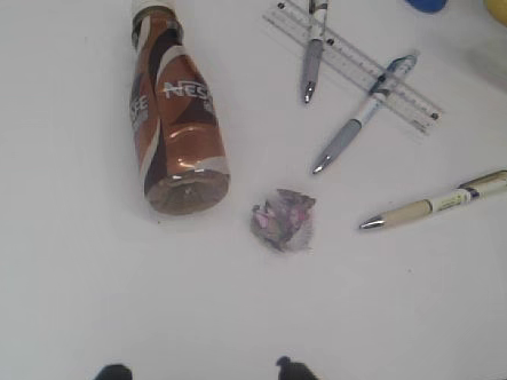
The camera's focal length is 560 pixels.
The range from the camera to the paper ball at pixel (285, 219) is 0.378 meters.
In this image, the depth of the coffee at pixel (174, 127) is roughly 0.349 meters.
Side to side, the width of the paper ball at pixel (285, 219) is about 0.042 meters.
